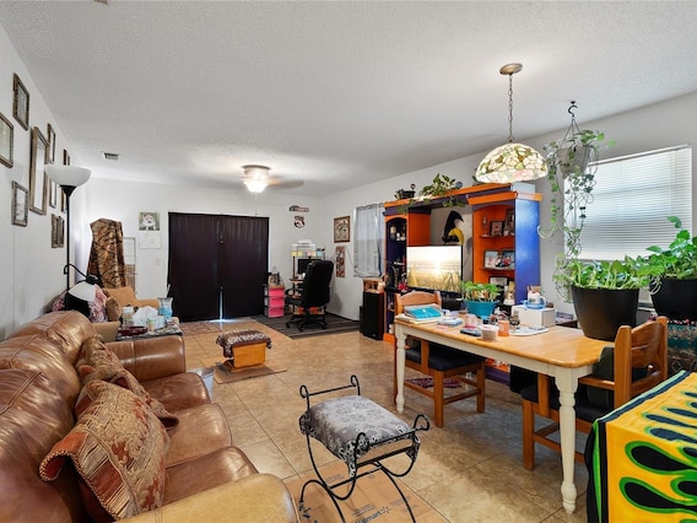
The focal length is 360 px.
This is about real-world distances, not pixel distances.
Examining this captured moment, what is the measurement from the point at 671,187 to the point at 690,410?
2637mm

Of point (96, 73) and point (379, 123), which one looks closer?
point (96, 73)

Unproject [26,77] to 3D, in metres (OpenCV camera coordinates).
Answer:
(-2.16, -1.23, 2.37)

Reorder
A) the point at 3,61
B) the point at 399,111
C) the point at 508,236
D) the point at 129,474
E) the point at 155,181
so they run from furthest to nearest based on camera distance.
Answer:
the point at 155,181
the point at 508,236
the point at 399,111
the point at 3,61
the point at 129,474

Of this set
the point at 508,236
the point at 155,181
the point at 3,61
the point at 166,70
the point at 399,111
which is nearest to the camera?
the point at 3,61

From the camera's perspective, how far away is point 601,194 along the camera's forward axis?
11.0 ft

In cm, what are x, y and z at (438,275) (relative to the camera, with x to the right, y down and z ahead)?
(115, 18, 455)

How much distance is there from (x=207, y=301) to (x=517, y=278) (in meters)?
5.46

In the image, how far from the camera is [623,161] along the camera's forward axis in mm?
3173

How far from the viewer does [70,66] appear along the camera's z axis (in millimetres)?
2356

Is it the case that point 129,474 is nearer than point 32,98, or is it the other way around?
point 129,474

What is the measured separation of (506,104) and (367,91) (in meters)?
1.19

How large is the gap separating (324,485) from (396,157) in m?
3.91

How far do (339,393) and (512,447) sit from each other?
1.47m

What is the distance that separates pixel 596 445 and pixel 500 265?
3.08 meters

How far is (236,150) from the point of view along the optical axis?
4.25 m

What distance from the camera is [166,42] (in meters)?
2.09

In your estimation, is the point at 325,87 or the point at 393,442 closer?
the point at 393,442

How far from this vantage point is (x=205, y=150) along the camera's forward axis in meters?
4.24

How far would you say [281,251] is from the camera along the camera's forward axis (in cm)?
752

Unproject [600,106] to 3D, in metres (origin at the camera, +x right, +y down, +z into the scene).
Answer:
(2.11, -1.30, 3.01)

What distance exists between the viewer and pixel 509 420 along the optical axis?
110 inches

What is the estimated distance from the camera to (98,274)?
4.58 metres
